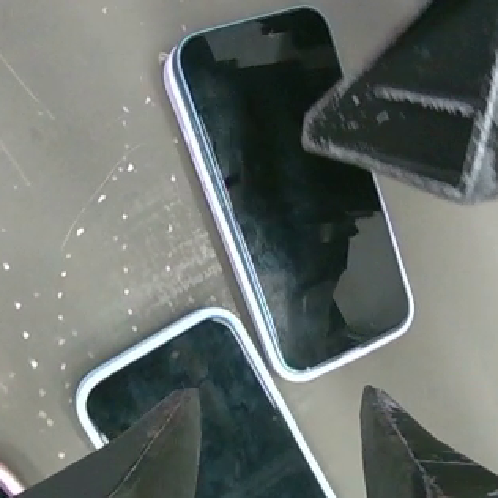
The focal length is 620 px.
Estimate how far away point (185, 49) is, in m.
0.240
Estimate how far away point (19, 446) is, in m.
0.241
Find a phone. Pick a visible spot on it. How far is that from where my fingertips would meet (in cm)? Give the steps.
Where the fingertips would meet: pixel (278, 405), depth ≈ 14.9 cm
Phone: pixel (303, 221), depth ≈ 26.3 cm
Forward = object depth - fingertip depth = 26.3 - 14.9 = 11.4 cm
Right of the fingertips ≈ 1.1 cm
Down from the fingertips ≈ -6.4 cm
Distance = √(forward² + right² + down²) = √(11.4² + 1.1² + (-6.4)²) = 13.1 cm
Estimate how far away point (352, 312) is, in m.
0.278
